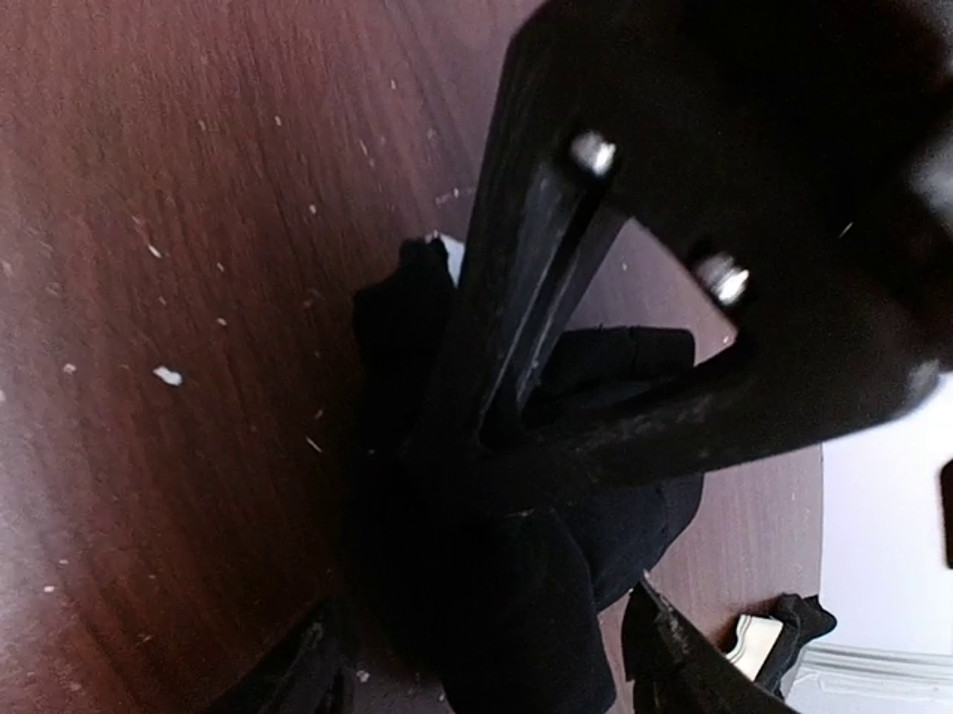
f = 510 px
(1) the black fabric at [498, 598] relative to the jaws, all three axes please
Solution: 0.001 m to the right, 0.003 m up, 0.004 m forward
